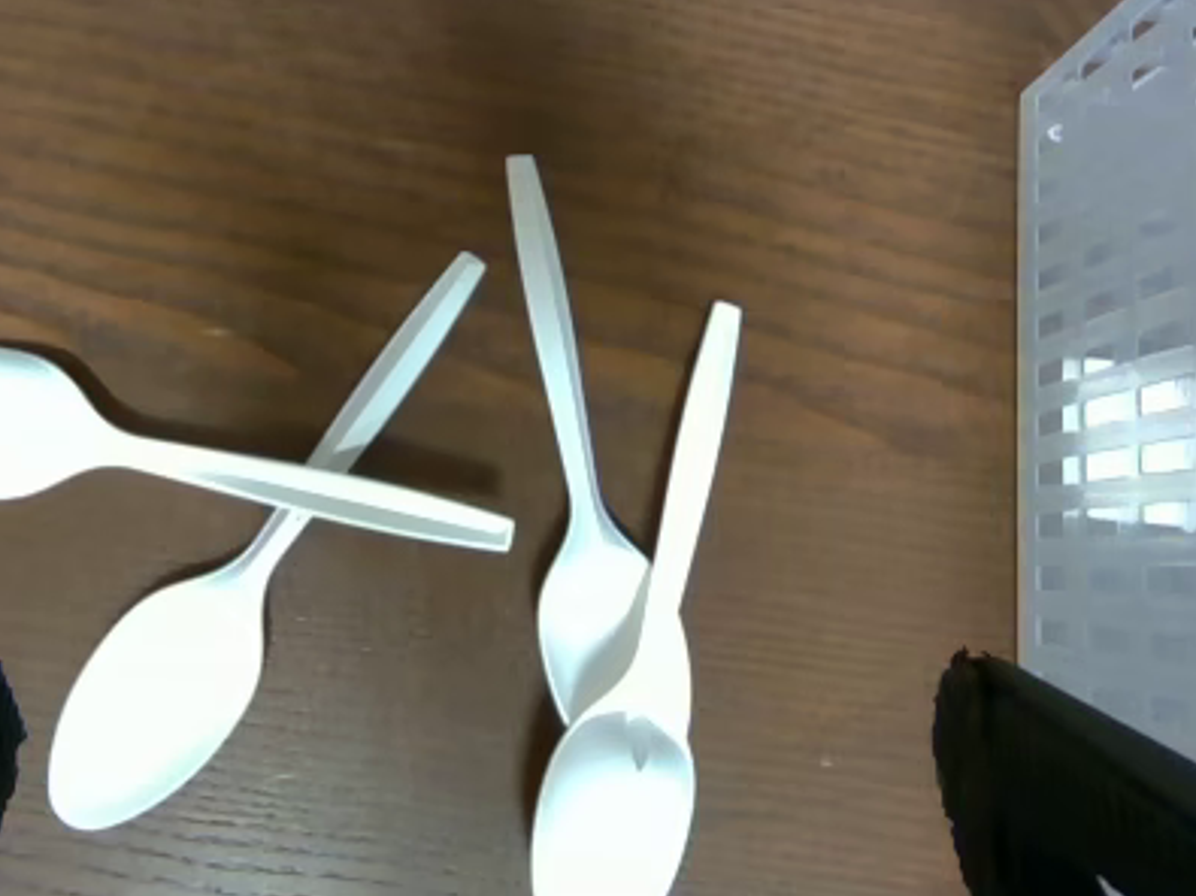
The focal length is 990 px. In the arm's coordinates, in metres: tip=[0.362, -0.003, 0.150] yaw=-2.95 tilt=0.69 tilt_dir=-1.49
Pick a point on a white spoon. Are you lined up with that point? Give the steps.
White spoon: at (165, 688)
Going straight down, the gripper lands at: (399, 634)
Offset right in the image ≈ -0.055 m
Offset up in the image ≈ -0.013 m
Image right, in the arm's axes = (cos(yaw), sin(yaw)) = (cos(-2.95), sin(-2.95)) = (-0.982, -0.190)
Image up, in the arm's axes = (-sin(yaw), cos(yaw)) = (0.190, -0.982)
Move = offset right · image right + offset up · image up = -0.055 · (-0.982, -0.190) + (-0.013) · (0.190, -0.982) = (0.052, 0.023) m
Goal = tip + move = (0.362, -0.003) + (0.052, 0.023) = (0.414, 0.020) m
Length of the move = √(0.052² + 0.023²) = 0.057 m
Lined up (within 0.02 m)? 0.057 ≥ 0.02, so no
